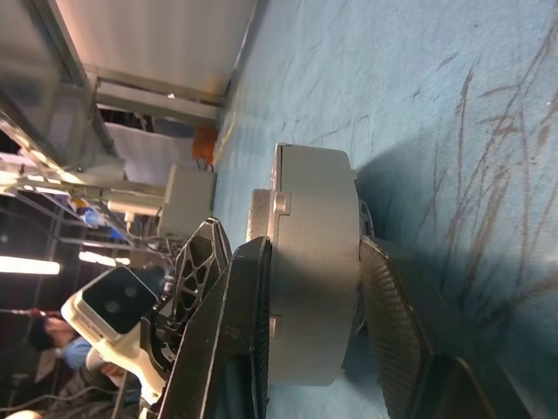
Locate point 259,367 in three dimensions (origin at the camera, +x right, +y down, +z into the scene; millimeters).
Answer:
(-3, 29, 63)

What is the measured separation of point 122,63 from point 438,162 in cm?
97.3

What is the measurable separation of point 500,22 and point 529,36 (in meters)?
0.013

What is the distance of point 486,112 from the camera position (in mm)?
95

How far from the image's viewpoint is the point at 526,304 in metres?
0.075

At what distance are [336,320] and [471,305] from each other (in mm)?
35

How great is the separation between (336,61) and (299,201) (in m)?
0.148

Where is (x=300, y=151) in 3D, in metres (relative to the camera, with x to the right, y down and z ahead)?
(0.009, -0.021, 0.123)

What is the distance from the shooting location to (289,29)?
13.72 inches

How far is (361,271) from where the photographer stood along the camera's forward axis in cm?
9.5

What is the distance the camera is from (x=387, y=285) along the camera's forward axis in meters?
0.075

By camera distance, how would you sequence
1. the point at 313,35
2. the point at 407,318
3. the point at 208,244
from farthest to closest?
1. the point at 313,35
2. the point at 208,244
3. the point at 407,318

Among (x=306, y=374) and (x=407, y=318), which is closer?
(x=407, y=318)

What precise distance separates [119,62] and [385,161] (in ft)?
3.099

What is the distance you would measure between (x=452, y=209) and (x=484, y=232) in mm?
13

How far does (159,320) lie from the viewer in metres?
0.227

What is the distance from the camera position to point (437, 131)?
11.2 cm

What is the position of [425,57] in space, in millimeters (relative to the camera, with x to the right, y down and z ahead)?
(55, -57, 126)

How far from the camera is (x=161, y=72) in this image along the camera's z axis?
0.908 m

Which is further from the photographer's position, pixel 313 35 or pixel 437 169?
pixel 313 35

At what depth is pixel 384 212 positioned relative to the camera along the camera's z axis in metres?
0.135

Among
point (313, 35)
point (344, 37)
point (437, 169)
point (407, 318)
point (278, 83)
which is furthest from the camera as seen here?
point (278, 83)

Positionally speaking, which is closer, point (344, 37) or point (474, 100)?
point (474, 100)
